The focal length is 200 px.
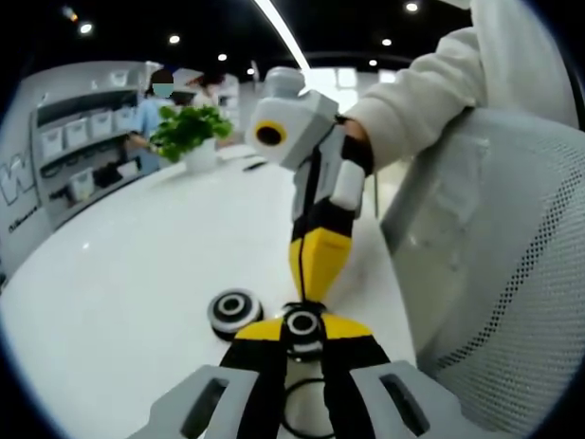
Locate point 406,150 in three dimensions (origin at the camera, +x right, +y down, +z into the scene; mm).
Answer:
(130, -81, 197)

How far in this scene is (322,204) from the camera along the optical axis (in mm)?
134

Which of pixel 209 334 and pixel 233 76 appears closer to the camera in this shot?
pixel 209 334

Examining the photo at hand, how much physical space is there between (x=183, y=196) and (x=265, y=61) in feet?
16.735

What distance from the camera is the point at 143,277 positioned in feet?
0.629

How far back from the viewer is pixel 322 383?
0.094 metres

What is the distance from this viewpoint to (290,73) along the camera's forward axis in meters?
0.141

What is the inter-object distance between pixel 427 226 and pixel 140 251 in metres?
0.398

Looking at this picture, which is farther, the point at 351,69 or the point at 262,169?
the point at 351,69

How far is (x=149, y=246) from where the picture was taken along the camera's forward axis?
25.9 centimetres

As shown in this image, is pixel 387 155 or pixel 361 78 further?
pixel 361 78

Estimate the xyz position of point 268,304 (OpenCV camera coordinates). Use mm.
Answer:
(-20, 72, 159)

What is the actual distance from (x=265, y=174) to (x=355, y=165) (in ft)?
1.472

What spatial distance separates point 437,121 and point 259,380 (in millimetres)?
276

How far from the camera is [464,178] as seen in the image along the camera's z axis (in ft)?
0.500

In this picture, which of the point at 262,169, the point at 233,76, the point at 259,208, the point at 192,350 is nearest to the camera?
the point at 192,350

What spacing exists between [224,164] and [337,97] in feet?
14.629

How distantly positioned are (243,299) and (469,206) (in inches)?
8.71

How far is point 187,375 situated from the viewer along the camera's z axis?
95 mm

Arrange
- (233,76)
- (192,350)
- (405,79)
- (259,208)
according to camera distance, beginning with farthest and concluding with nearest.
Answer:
1. (233,76)
2. (259,208)
3. (405,79)
4. (192,350)

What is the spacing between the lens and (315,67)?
3925mm

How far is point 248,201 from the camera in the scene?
384 mm

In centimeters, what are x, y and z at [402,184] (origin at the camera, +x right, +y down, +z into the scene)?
(15.4, -5.0, 25.1)
